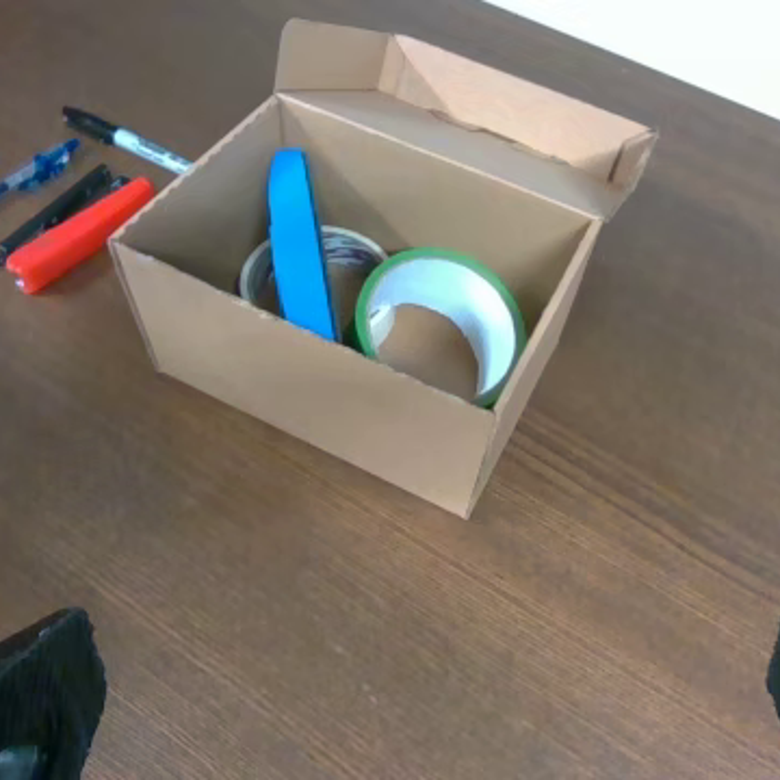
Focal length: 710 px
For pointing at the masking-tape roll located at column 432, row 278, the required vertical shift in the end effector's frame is down.
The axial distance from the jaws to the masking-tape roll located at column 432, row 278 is 29.7 centimetres.
